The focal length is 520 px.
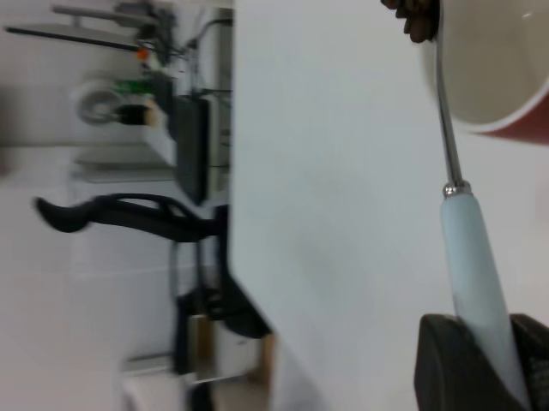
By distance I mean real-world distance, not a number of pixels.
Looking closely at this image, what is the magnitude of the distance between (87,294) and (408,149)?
8.644 feet

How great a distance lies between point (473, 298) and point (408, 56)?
0.276 metres

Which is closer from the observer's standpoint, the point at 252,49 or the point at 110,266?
the point at 252,49

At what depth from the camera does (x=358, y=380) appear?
437 millimetres

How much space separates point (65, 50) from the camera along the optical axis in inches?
99.18

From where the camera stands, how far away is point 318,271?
0.507m

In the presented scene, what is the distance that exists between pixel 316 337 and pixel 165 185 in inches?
95.63

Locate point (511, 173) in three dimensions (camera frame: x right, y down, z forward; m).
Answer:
(0.127, -0.020, 0.277)

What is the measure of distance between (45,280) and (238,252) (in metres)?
2.192

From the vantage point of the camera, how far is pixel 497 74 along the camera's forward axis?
0.199 metres

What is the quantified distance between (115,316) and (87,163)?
828 mm

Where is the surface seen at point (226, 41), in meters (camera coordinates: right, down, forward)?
(-0.095, -0.370, 1.145)

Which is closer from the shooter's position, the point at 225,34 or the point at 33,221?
the point at 225,34

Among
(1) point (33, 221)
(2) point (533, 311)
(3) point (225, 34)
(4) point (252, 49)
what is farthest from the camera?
(1) point (33, 221)

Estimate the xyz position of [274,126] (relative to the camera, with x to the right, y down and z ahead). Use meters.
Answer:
(0.005, -0.098, 0.603)

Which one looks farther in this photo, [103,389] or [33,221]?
[103,389]

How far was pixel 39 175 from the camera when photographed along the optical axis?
103.12 inches

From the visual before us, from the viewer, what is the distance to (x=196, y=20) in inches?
50.61

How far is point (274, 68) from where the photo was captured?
59.5cm

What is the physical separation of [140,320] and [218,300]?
1.133 m

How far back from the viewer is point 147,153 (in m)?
2.833

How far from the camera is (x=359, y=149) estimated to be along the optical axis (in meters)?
0.424

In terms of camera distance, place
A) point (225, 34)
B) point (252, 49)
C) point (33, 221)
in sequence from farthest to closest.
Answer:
point (33, 221) → point (225, 34) → point (252, 49)
